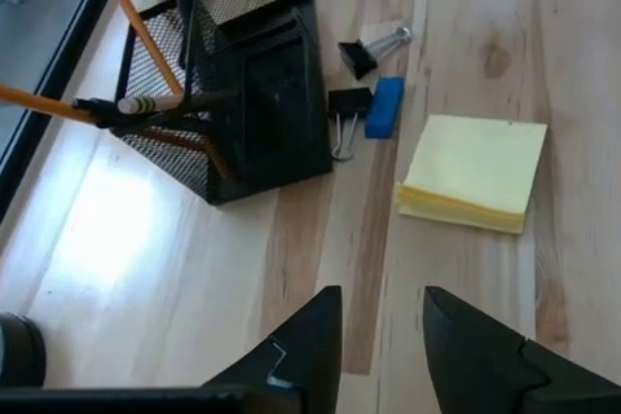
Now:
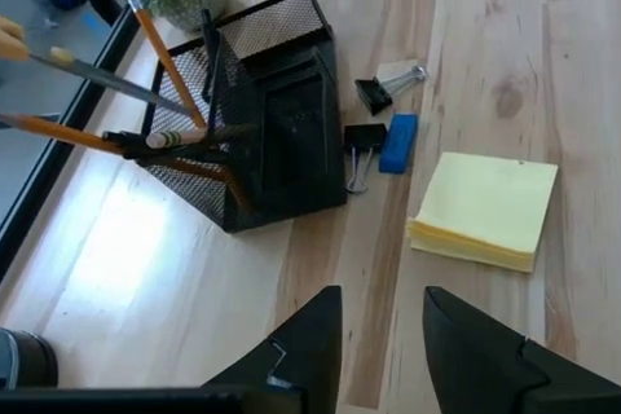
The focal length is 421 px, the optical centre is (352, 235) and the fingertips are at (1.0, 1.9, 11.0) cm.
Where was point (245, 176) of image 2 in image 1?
[226, 146]
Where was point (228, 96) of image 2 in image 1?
[205, 61]
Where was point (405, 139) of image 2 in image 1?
[391, 102]
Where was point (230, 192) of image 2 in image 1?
[212, 162]
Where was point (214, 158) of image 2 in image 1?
[192, 127]
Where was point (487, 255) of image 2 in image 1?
[477, 218]
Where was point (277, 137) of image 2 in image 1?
[258, 105]
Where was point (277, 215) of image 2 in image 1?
[262, 185]
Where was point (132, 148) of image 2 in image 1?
[106, 116]
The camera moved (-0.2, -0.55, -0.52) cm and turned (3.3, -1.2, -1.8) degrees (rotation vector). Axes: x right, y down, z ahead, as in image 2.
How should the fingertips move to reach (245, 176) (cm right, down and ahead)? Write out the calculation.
Same point in image 1: (226, 146)
Lens distortion: small
With the camera's turn undone = (226, 146) rotated by (-3.3, 1.2, 1.8) degrees = (239, 168)
Disparity in y = 168 - 176 = -8 px, too small to triangulate
Depth by eye ≈ 29.1 cm
Right of the camera = (x - centre x) * depth / focal length = (245 - 352) * 29.1 / 421 = -7.4 cm
Down from the camera = (y - centre y) * depth / focal length = (176 - 235) * 29.1 / 421 = -4.1 cm
Offset = (right, down, depth) - fingertips = (-7.4, -4.1, 29.1) - (1.0, 1.9, 11.0) = (-8.4, -6.0, 18.1) cm
Between the fingers? no
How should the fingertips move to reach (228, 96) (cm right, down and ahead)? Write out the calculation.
Same point in image 1: (205, 61)
Lens distortion: small, but there's too little parallax to triangulate reliably
Depth by eye ≈ 28.6 cm
Right of the camera = (x - centre x) * depth / focal length = (228 - 352) * 28.6 / 421 = -8.4 cm
Down from the camera = (y - centre y) * depth / focal length = (96 - 235) * 28.6 / 421 = -9.4 cm
Offset = (right, down, depth) - fingertips = (-8.4, -9.4, 28.6) - (1.0, 1.9, 11.0) = (-9.4, -11.3, 17.6) cm
Between the fingers? no
